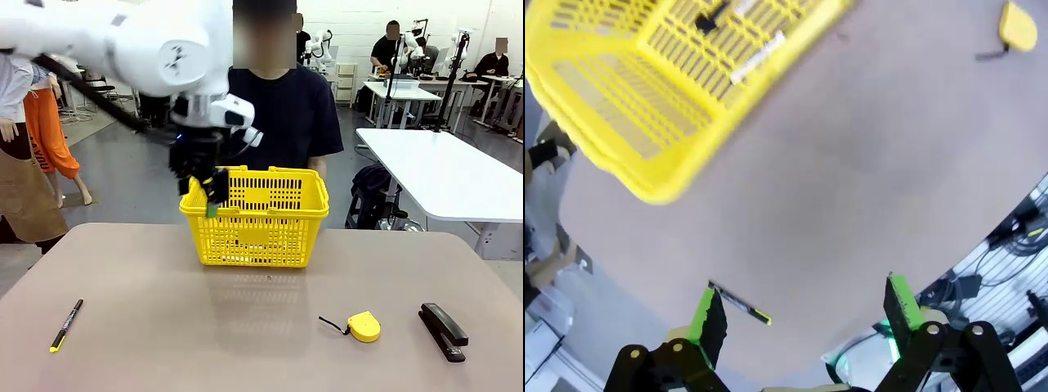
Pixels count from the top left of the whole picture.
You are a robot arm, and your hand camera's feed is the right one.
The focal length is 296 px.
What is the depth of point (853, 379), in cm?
58.4
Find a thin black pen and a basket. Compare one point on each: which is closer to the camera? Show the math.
Thin black pen: pixel (738, 302), depth ≈ 48.9 cm
Basket: pixel (649, 106), depth ≈ 28.1 cm
Comparison: 28.1 < 48.9
Closer to the camera: basket
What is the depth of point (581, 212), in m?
0.481
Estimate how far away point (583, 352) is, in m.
2.551
